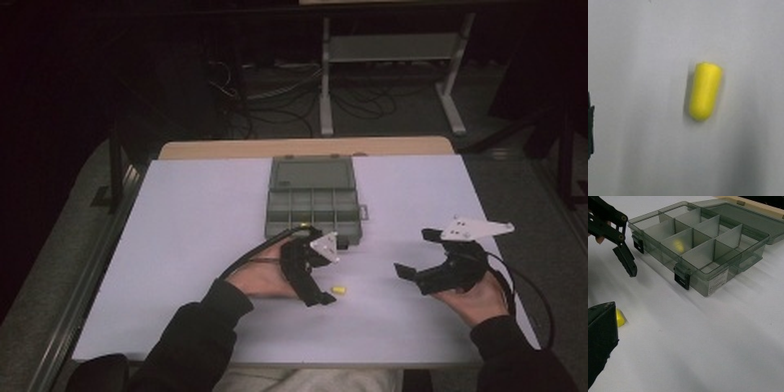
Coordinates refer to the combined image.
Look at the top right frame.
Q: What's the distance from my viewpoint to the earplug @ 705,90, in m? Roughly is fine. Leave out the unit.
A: 0.13
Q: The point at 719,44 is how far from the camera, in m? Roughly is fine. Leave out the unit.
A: 0.14
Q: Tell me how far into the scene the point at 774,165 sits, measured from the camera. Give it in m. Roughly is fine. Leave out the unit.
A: 0.13
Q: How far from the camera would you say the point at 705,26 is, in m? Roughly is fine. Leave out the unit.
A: 0.14
